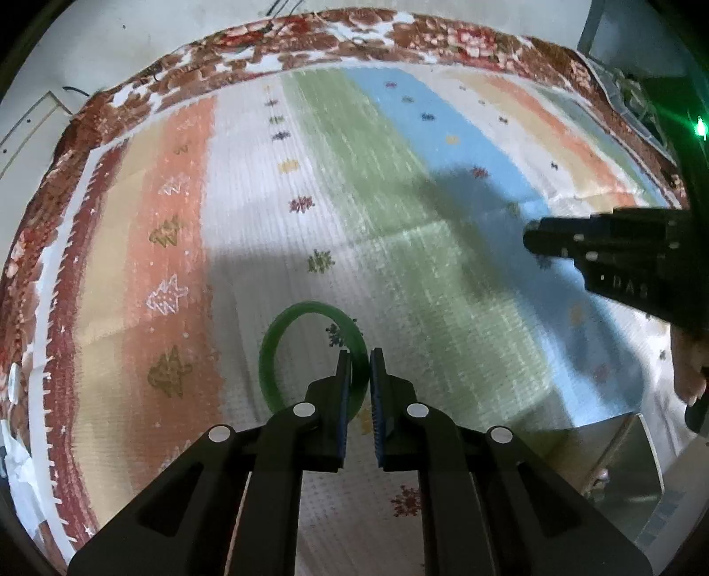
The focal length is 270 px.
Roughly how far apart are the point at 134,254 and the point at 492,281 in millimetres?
326

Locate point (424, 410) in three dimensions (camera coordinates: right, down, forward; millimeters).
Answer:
(19, 35, 74)

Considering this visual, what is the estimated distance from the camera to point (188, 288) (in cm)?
18.4

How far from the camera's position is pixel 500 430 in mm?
62

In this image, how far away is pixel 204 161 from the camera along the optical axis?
0.251 metres

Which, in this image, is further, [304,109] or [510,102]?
[510,102]

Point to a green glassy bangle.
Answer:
(283,336)

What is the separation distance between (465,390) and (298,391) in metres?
0.107

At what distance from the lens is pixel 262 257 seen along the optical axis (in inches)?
7.82

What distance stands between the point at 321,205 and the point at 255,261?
7.3cm

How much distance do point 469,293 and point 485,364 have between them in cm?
5.4

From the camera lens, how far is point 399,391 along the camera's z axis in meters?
0.089

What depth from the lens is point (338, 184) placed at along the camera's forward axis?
23.4cm

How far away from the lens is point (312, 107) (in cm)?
30.1

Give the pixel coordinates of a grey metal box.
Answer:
[629, 456]

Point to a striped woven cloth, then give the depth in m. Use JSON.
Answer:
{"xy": [385, 208], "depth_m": 0.223}

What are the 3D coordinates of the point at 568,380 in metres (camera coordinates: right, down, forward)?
(0.164, 0.069, 0.160)

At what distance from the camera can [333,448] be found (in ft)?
0.209

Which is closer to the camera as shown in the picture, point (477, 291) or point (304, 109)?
point (477, 291)

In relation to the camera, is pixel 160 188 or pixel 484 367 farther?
pixel 160 188
